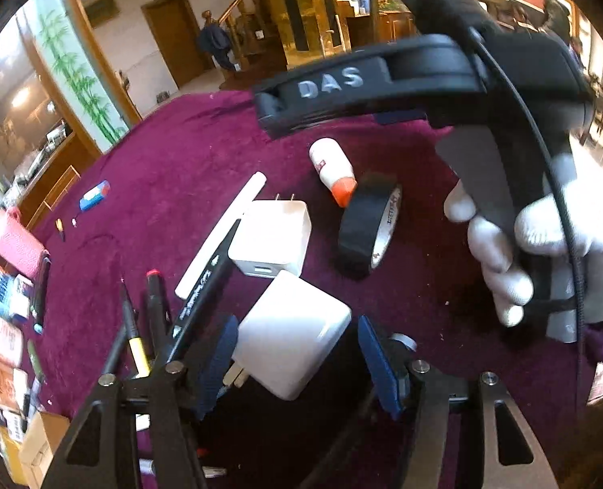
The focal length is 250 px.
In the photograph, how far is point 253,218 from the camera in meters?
0.166

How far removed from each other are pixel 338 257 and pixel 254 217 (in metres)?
0.062

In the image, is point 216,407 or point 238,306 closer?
point 216,407

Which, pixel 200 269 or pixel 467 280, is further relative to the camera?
pixel 200 269

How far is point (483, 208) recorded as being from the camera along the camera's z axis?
9.3cm

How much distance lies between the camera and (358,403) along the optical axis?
0.362ft

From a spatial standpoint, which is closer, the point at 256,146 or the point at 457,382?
the point at 457,382

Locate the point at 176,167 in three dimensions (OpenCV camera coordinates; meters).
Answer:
(-0.163, -0.101, 0.283)

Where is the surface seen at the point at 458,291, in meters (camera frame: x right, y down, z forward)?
(0.099, 0.029, 0.131)

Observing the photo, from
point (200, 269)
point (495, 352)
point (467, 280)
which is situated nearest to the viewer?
point (495, 352)

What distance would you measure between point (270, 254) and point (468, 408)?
0.128 meters

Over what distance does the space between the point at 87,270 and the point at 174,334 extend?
209 mm

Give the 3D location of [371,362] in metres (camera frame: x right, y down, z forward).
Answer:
(0.030, 0.049, 0.092)

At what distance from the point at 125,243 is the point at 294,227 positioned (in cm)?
20.3

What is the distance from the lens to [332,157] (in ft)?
0.603

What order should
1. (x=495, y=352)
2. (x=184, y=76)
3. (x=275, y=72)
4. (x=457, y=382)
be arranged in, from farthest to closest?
(x=184, y=76) → (x=275, y=72) → (x=495, y=352) → (x=457, y=382)

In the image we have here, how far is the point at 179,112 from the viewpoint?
1.397 feet

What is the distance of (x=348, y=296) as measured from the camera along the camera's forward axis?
14.7cm

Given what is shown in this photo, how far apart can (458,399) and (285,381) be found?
79mm

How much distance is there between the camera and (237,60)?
8.095 feet

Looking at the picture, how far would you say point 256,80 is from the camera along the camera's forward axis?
2.369 metres

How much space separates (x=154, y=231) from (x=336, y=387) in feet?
0.720

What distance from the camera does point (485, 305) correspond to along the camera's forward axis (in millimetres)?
121
